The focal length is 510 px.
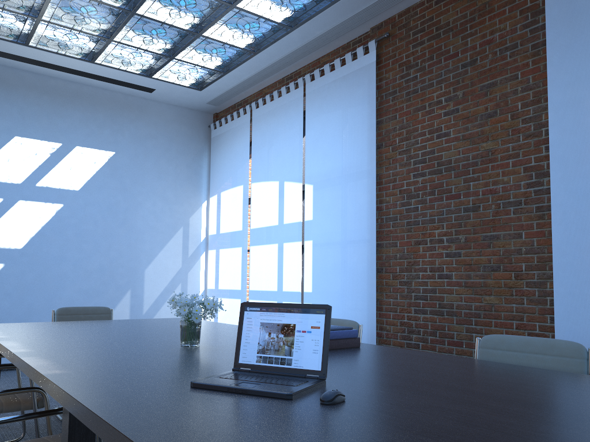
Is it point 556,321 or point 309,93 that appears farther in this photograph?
point 309,93

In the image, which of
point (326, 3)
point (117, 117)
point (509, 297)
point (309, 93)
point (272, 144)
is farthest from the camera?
point (117, 117)

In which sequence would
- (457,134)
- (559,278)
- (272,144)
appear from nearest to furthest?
(559,278)
(457,134)
(272,144)

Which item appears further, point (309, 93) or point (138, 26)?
point (309, 93)

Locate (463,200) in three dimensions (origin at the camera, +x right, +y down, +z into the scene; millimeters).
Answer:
(1504, -364, 4556)

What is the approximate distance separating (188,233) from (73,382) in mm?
6516

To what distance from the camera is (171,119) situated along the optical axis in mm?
8150

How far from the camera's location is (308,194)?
624 cm

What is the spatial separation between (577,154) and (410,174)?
162 centimetres

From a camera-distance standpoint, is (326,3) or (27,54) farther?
(27,54)

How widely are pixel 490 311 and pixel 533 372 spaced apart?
2.24 m

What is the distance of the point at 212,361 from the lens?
2.30 m

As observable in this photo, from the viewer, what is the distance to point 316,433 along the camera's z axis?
1.22 m

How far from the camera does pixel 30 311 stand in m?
6.78

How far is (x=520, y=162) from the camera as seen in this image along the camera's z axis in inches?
163

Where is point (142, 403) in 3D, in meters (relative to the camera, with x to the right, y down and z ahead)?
(-0.45, 0.48, 1.49)

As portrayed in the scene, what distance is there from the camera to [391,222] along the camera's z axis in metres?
5.23

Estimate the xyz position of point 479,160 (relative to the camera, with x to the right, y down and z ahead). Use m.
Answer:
(1.61, -0.71, 4.45)

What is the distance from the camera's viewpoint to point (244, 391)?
5.38 feet

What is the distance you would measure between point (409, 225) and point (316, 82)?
2335 mm

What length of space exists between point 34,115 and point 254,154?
9.94 ft

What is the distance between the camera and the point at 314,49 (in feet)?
20.2

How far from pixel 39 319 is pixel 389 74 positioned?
5.44 metres
